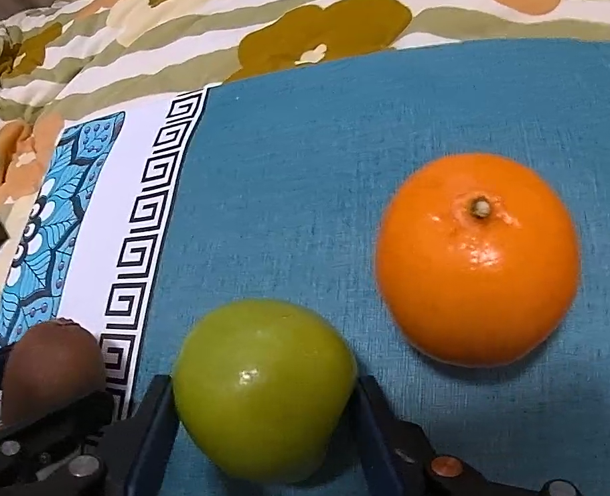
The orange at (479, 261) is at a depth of 8.9 centimetres.
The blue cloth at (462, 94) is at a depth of 17.0 centimetres.
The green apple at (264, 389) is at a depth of 9.2 centimetres.
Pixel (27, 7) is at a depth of 110.9 centimetres.
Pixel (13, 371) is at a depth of 12.5 centimetres.
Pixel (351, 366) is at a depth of 10.8 centimetres.
